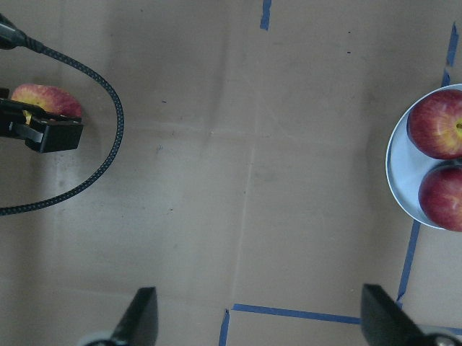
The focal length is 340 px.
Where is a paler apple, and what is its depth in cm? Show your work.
Location: (435, 118)
Opposite edges: (434, 92), (434, 158)
Span in pixels = 158 − 92 = 66 px
Actual span ≈ 7.3 cm
Distance from the camera = focal length × actual span ÷ span in pixels = 340 × 7.3 ÷ 66 = 37.6 cm
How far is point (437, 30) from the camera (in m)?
0.409
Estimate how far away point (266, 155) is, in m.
0.434
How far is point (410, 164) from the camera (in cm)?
42.7
